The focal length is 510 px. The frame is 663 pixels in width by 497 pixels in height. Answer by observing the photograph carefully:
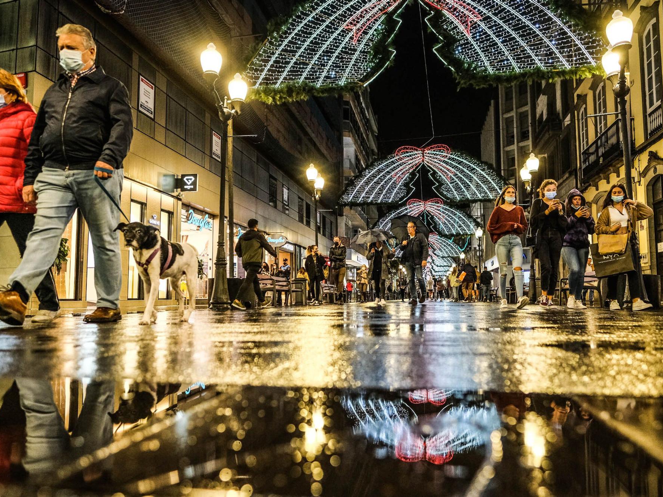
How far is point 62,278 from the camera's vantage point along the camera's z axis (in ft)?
45.2

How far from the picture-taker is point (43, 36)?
13268mm

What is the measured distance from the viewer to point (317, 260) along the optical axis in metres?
19.5

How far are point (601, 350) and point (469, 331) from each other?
53.8 inches

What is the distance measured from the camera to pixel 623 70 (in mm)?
9744

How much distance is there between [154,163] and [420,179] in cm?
3127

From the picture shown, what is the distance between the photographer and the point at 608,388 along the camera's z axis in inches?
53.9

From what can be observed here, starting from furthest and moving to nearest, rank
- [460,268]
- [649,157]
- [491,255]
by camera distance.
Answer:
1. [491,255]
2. [460,268]
3. [649,157]

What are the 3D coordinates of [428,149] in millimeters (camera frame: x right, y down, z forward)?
(4616, -4747, 24405)

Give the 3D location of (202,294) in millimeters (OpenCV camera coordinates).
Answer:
(-5438, 1942, 21726)

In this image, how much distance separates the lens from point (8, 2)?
13465mm

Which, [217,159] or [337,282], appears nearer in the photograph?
[337,282]

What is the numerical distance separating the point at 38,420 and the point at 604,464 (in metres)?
1.00

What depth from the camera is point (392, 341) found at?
2969 millimetres

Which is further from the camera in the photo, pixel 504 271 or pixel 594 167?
pixel 594 167

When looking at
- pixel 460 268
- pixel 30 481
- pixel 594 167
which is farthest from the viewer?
pixel 460 268

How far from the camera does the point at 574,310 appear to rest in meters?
8.13

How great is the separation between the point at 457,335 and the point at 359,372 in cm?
188

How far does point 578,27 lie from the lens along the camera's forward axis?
10759 mm

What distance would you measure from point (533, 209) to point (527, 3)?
5.36m

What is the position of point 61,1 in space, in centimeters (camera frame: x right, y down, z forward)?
(-731, -669, 1400)

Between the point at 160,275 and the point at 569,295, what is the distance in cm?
701

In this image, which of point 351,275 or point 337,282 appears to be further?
point 351,275
